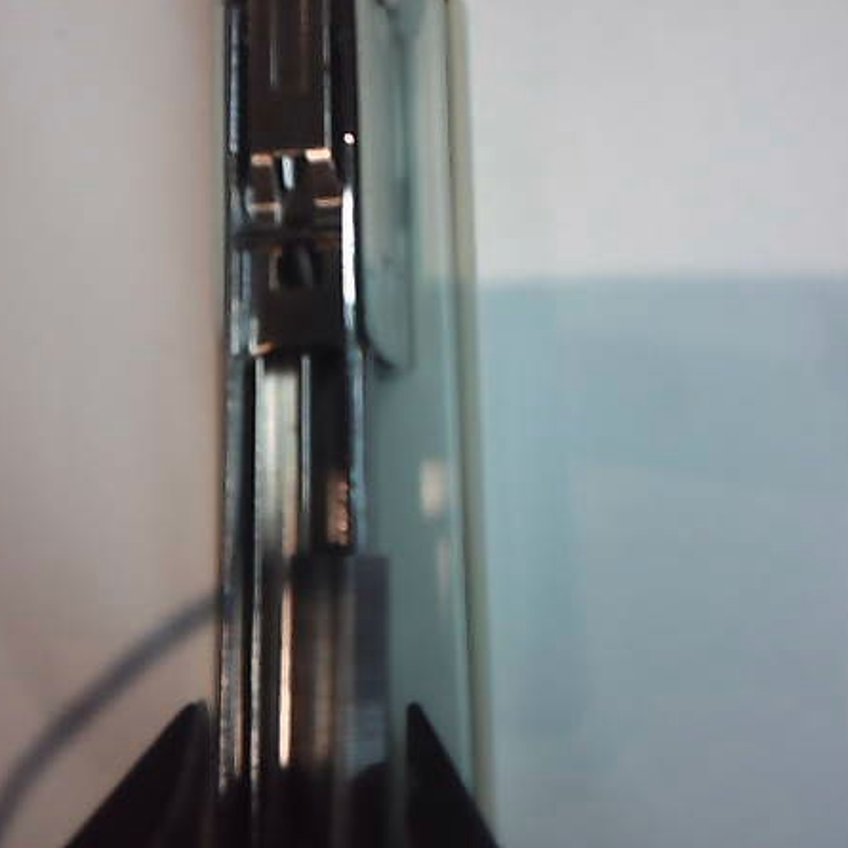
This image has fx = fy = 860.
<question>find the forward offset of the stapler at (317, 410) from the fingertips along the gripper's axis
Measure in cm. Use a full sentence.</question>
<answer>The approach depth from the fingertips to the stapler at (317, 410) is about 2.2 cm.</answer>
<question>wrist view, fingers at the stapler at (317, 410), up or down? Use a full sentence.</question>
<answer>In this camera frame, the fingers aim at the stapler at (317, 410) once they move up.</answer>
